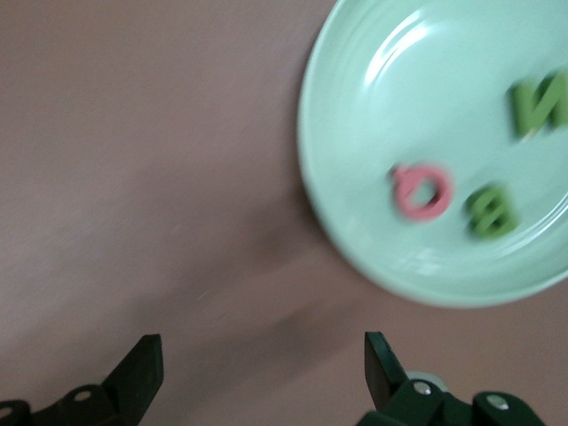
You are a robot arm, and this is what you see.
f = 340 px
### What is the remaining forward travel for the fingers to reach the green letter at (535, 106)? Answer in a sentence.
Projected onto the approach axis, the distance from the fingertips to the green letter at (535, 106) comes to 3.9 cm.

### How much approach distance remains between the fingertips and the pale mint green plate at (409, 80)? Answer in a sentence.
Ignoring sideways offset, the pale mint green plate is ahead of the fingertips along the tool axis by 4.0 cm.

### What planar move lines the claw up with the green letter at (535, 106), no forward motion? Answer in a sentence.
For the TCP to aim directly at the green letter at (535, 106), the required in-plane correction is 15.1 cm right and 11.7 cm up.

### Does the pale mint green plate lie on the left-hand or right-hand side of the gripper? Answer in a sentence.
To grasp the pale mint green plate, the jaws have to slide right.

